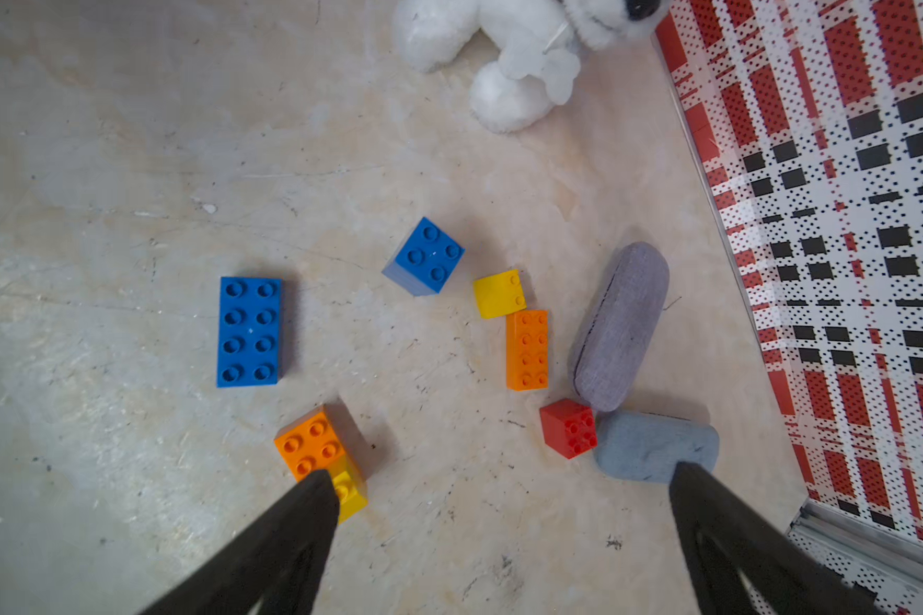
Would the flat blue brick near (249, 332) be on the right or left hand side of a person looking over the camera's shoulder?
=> Left.
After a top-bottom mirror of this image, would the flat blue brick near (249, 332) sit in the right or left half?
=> Left.
